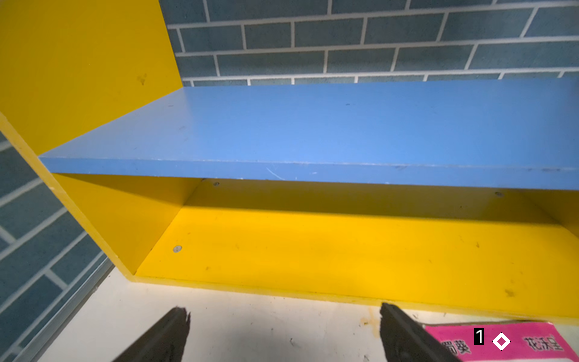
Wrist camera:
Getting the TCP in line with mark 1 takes 7 inches to the right and 3 inches down.
